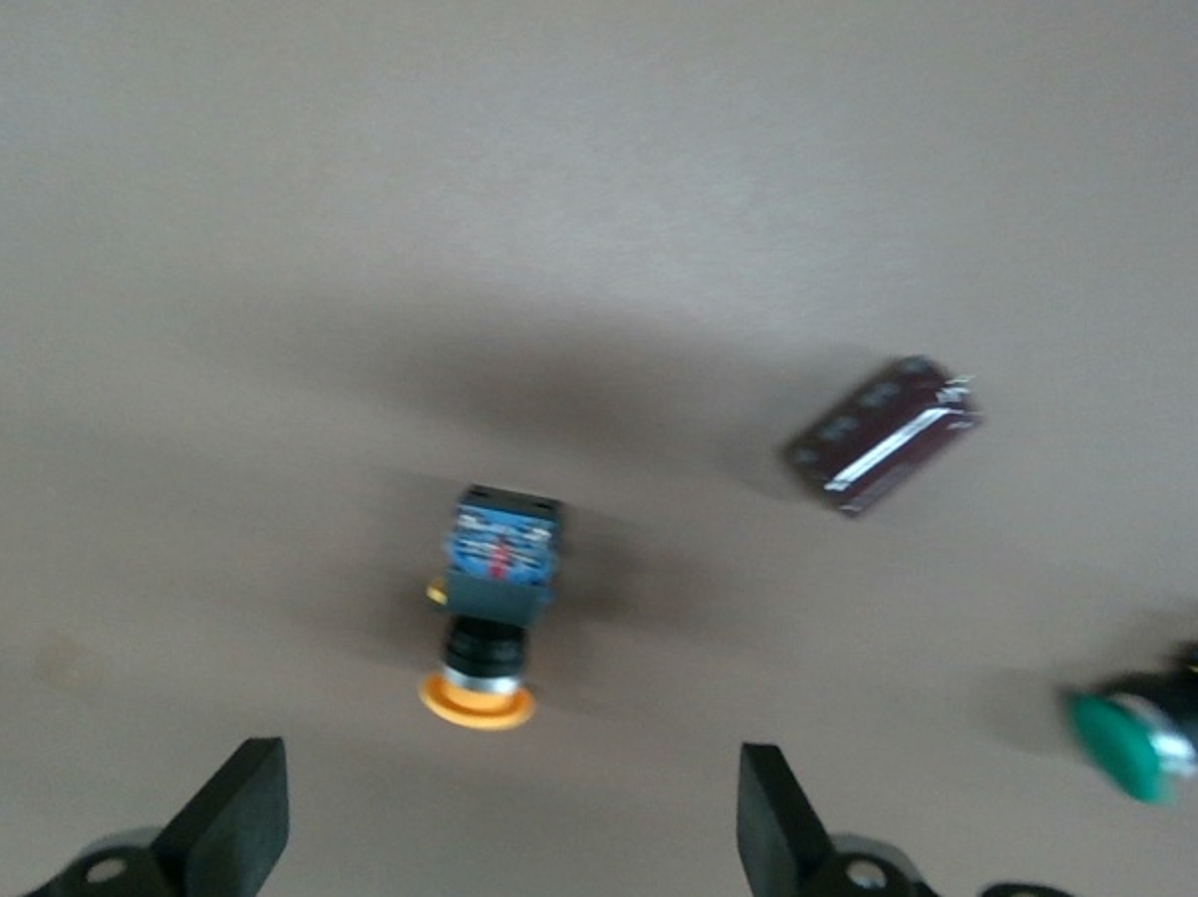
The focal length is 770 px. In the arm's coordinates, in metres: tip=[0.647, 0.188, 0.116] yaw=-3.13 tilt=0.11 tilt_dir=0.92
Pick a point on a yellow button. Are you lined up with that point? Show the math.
Yellow button: at (494, 607)
Going straight down, the gripper lands at: (560, 576)
Offset right in the picture ≈ -0.020 m
Offset up in the picture ≈ -0.001 m
Picture right, in the arm's axes = (cos(yaw), sin(yaw)) = (cos(-3.13), sin(-3.13)) = (-1.000, -0.012)
Picture up, in the arm's axes = (-sin(yaw), cos(yaw)) = (0.012, -1.000)
Move = offset right * picture right + offset up * picture up = -0.020 * (-1.000, -0.012) + (-0.001) * (0.012, -1.000) = (0.020, 0.001) m
New position = tip + move = (0.647, 0.188) + (0.020, 0.001) = (0.667, 0.189) m
Distance to move = sqrt(0.020^2 + 0.001^2) = 0.02002 m
Lined up (within 0.02 m)? 0.02002 >= 0.02, so no
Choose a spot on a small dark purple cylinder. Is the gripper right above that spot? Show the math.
Small dark purple cylinder: at (880, 434)
Going straight down, the gripper lands at: (560, 576)
Offset right in the picture ≈ 0.104 m
Offset up in the picture ≈ 0.056 m
Picture right, in the arm's axes = (cos(yaw), sin(yaw)) = (cos(-3.13), sin(-3.13)) = (-1.000, -0.012)
Picture up, in the arm's axes = (-sin(yaw), cos(yaw)) = (0.012, -1.000)
Move = offset right * picture right + offset up * picture up = 0.104 * (-1.000, -0.012) + 0.056 * (0.012, -1.000) = (-0.103, -0.057) m
New position = tip + move = (0.647, 0.188) + (-0.103, -0.057) = (0.544, 0.131) m
Distance to move = sqrt((-0.103)^2 + (-0.057)^2) = 0.118 m
Lined up (within 0.02 m)? 0.118 >= 0.02, so no
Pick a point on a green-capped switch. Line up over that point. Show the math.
Green-capped switch: at (1131, 732)
Going straight down, the gripper lands at: (560, 576)
Offset right in the picture ≈ 0.195 m
Offset up in the picture ≈ -0.047 m
Picture right, in the arm's axes = (cos(yaw), sin(yaw)) = (cos(-3.13), sin(-3.13)) = (-1.000, -0.012)
Picture up, in the arm's axes = (-sin(yaw), cos(yaw)) = (0.012, -1.000)
Move = offset right * picture right + offset up * picture up = 0.195 * (-1.000, -0.012) + (-0.047) * (0.012, -1.000) = (-0.196, 0.045) m
New position = tip + move = (0.647, 0.188) + (-0.196, 0.045) = (0.451, 0.233) m
Distance to move = sqrt((-0.196)^2 + 0.045^2) = 0.201 m
Already lined up (within 0.02 m)? 0.201 >= 0.02, so no
